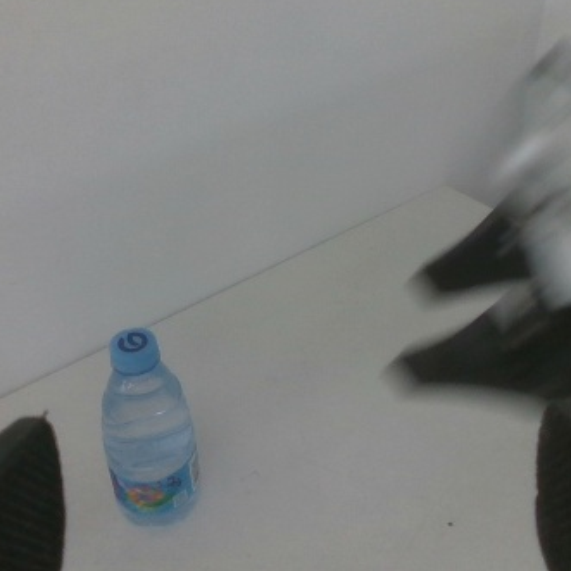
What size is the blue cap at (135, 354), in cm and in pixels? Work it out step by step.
Real span ≈ 3.1 cm
Opposite edges: (135, 328), (135, 375)
Apparent span = 375 - 328 = 47 px
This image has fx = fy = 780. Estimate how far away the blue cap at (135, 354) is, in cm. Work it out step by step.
Depth = focal length × real span / apparent span = 780 × 3.1 / 47 = 51.4 cm
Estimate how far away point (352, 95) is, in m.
0.791
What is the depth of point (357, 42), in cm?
75.6
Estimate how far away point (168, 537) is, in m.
0.583
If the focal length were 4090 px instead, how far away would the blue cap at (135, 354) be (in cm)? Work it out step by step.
Depth = focal length × real span / apparent span = 4090 × 3.1 / 47 = 269.8 cm
